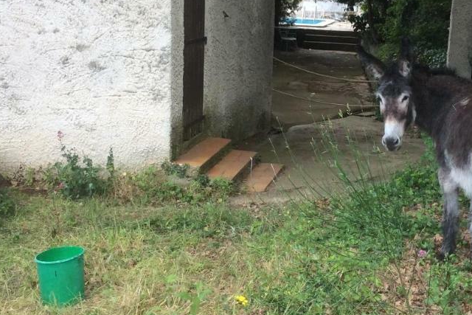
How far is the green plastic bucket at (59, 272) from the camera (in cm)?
375.8
